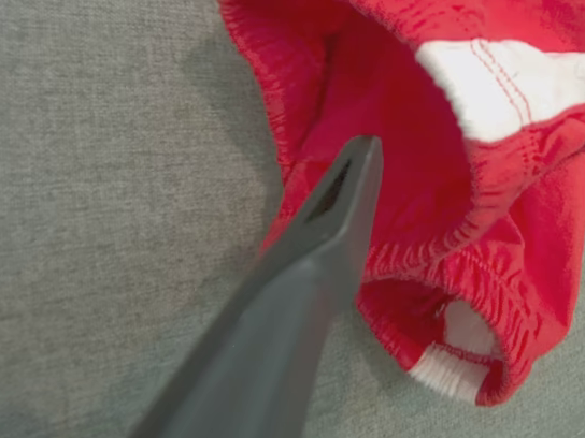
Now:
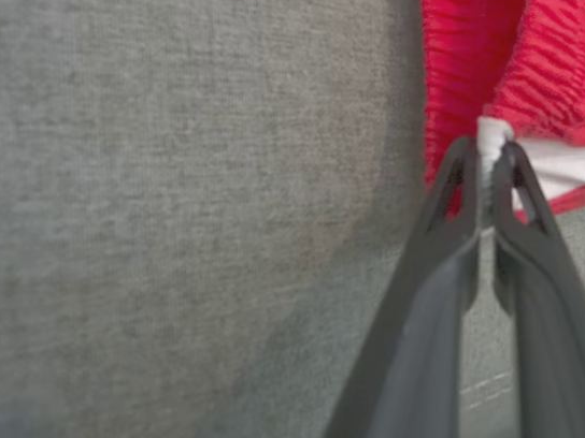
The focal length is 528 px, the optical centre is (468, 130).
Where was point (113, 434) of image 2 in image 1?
out of view
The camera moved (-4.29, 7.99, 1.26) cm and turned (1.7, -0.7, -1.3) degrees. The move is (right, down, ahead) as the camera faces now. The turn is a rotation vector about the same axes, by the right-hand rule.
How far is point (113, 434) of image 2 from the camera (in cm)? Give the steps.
Same point in image 1: out of view, so can't triangulate
Depth ≈ 7.9 cm
